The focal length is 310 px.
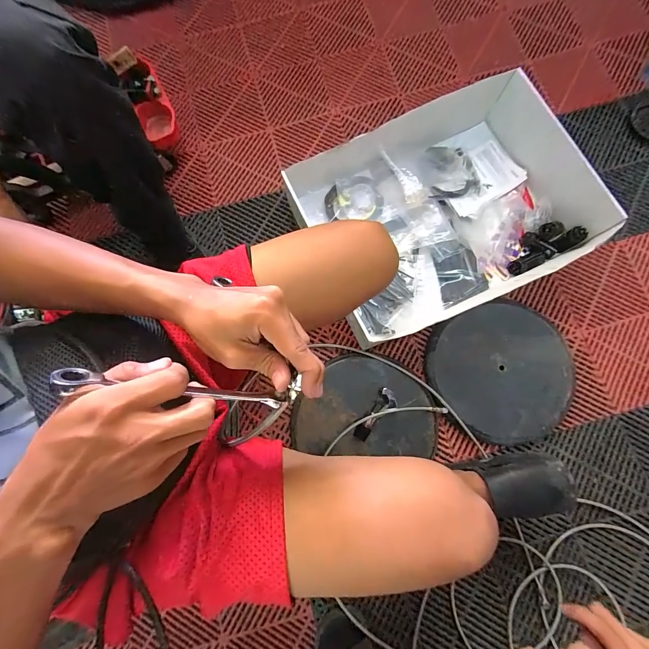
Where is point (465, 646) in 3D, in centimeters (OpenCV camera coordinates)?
(29.3, 66.6, 65.1)

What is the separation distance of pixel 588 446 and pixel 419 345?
445 millimetres

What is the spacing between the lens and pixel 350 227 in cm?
39.6

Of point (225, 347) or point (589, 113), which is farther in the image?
point (589, 113)

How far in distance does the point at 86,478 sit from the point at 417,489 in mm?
253

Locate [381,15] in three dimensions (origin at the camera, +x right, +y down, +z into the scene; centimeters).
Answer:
(20.3, -110.8, 112.6)

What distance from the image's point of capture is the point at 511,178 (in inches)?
33.04

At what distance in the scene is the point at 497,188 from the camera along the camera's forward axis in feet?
2.74

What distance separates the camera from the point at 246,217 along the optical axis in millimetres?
863

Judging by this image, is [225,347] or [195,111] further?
[195,111]

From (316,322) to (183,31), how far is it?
118.1 cm

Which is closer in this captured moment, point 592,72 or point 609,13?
point 592,72

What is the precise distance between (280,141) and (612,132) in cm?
95.2

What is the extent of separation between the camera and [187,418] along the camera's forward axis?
21.2 centimetres

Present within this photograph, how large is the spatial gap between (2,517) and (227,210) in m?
0.80

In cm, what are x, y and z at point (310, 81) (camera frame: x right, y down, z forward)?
(-4.4, -74.8, 96.6)

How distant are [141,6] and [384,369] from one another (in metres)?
1.38

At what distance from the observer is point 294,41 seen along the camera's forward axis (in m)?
0.98

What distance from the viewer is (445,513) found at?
0.880 feet

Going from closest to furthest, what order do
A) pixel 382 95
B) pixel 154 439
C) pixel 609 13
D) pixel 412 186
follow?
pixel 154 439, pixel 412 186, pixel 382 95, pixel 609 13

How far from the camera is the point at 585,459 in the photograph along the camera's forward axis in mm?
725

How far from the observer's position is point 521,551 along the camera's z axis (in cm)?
68.0

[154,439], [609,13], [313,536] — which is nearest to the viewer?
[154,439]
